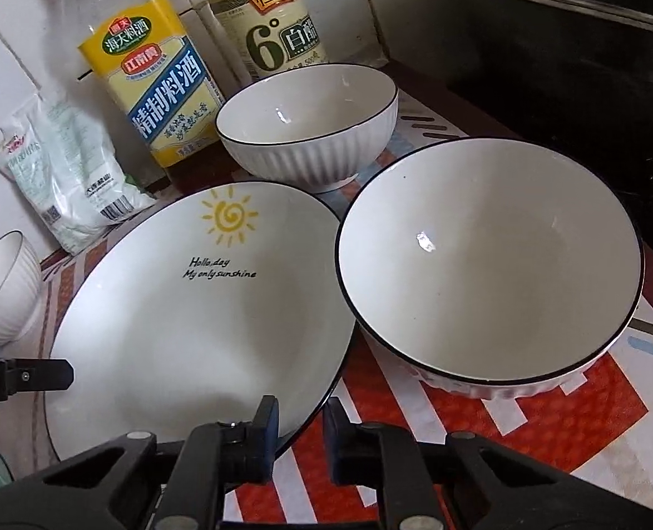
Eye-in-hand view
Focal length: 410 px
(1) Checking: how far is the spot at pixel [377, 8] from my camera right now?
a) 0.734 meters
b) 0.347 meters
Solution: b
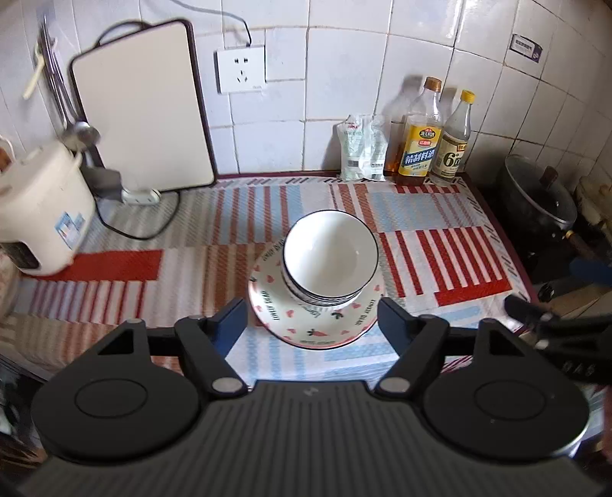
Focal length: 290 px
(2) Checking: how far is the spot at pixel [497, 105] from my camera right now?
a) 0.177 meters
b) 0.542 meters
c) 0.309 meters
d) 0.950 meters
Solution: b
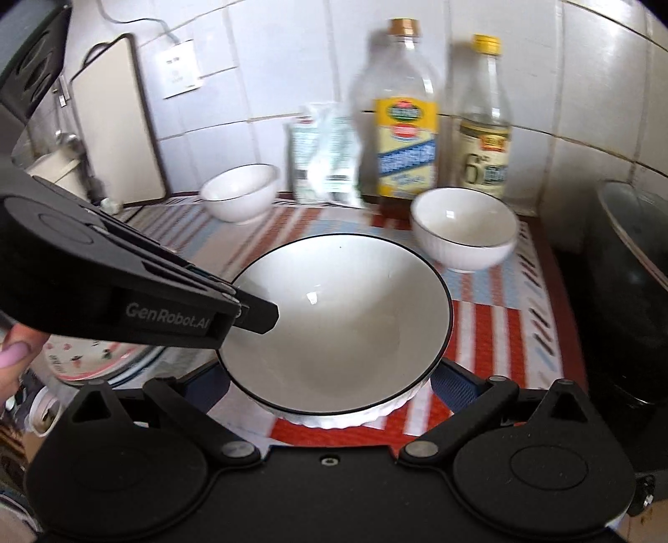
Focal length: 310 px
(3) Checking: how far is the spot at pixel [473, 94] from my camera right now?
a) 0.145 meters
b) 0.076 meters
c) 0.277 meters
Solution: c
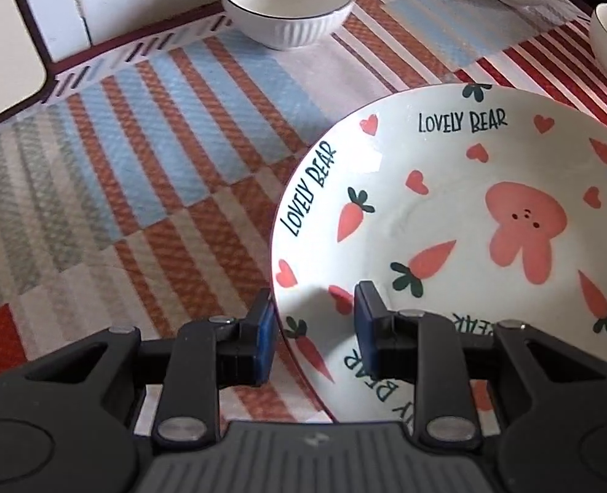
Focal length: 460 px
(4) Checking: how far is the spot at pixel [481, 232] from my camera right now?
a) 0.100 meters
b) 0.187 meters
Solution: b
